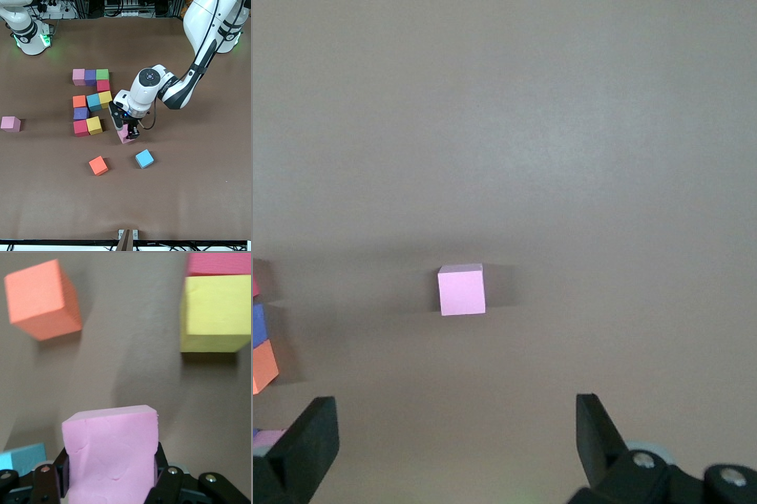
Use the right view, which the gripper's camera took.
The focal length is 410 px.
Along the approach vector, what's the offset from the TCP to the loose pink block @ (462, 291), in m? 0.383 m
